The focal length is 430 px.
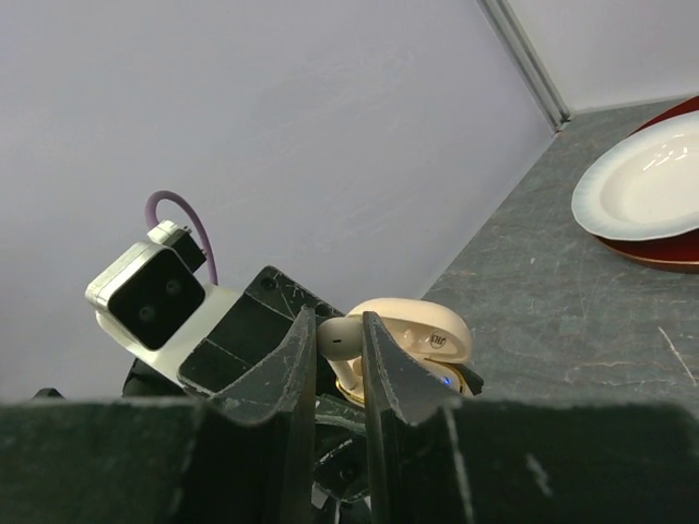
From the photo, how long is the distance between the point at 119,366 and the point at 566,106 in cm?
90.9

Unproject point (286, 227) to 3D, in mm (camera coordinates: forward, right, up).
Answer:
(689, -98, 57)

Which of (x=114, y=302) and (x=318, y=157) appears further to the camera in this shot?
(x=318, y=157)

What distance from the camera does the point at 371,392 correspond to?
3.40 inches

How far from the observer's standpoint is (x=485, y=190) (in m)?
0.823

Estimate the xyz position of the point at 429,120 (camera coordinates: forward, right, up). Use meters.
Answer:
(0.750, 0.145, 0.250)

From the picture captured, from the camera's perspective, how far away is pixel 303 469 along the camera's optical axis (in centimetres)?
7.2

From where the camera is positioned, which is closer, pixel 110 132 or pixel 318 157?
pixel 110 132

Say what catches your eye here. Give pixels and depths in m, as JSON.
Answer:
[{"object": "case", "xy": [421, 328], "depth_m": 0.153}]

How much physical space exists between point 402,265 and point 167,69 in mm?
485

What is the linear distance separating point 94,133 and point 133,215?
0.116 metres

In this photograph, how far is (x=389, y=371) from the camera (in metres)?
0.093

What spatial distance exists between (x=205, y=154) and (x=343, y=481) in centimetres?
53.9

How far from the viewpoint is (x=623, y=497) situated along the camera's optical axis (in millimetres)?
30

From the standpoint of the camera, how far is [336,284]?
0.741 m

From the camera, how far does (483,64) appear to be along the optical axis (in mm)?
768

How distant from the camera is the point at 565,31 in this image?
2.306 feet

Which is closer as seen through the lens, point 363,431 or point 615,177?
point 363,431
